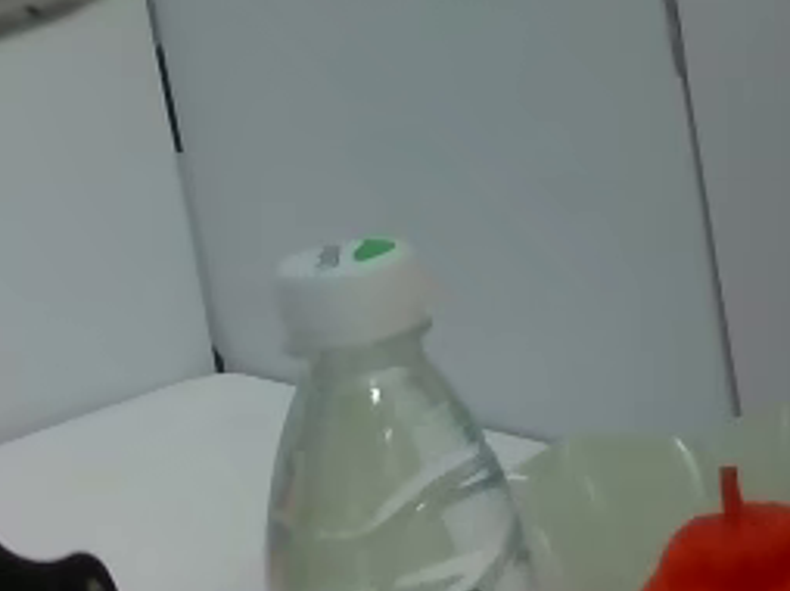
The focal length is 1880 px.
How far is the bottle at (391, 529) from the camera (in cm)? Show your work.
Real size: about 5.4 cm
Endpoints: (270, 549), (516, 510)
Size in the image = sqrt((516 - 270)^2 + (549 - 510)^2) = 249 px
Distance from the camera = focal length * real size / size in the image = 1880 * 5.4 / 249 = 40.8 cm
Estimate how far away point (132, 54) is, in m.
1.011
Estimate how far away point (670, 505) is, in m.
0.625
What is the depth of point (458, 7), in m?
0.806
